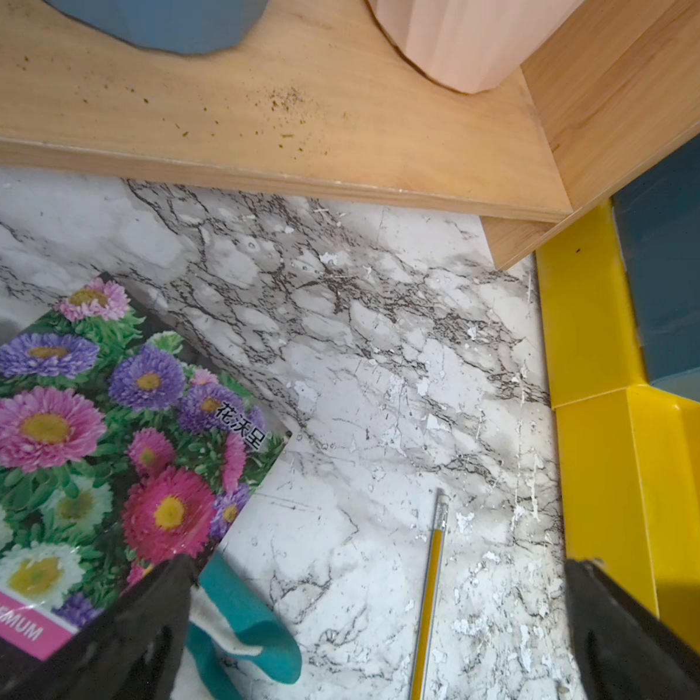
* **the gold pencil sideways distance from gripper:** right by 4 centimetres
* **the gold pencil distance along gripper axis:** 12 centimetres
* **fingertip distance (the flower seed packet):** 13 centimetres
